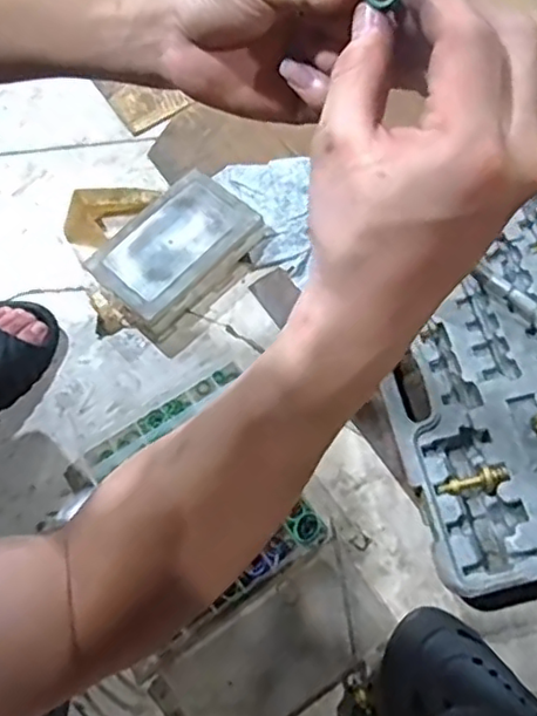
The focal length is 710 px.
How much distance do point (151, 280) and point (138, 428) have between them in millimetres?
178

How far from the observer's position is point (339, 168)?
0.255m

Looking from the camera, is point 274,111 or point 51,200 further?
point 51,200

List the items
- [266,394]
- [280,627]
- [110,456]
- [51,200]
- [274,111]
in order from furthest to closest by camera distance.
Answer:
[51,200], [110,456], [280,627], [274,111], [266,394]

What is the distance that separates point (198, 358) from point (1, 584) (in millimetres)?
530

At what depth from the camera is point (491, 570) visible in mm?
711

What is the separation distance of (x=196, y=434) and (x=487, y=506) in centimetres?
49.7

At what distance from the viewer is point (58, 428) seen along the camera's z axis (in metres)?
0.833

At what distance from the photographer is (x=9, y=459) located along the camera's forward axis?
2.693 feet

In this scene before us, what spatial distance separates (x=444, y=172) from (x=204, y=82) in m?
0.162

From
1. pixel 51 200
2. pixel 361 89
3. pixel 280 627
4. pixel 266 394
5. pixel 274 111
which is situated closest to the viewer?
pixel 361 89

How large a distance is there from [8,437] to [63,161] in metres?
0.412

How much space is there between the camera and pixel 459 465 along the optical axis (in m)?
0.760

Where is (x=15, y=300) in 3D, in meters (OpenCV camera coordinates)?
(-0.314, -0.073, 0.892)

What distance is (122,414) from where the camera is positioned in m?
0.829

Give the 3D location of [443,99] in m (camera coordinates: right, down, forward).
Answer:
(0.058, -0.086, 0.229)

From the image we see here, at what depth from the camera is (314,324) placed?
27.8cm

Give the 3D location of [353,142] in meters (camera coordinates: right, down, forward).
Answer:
(0.031, -0.079, 0.253)

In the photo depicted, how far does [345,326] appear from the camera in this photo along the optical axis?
0.911ft

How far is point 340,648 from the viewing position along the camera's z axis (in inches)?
27.77

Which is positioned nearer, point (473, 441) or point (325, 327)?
point (325, 327)

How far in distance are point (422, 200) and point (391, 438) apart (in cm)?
56.8
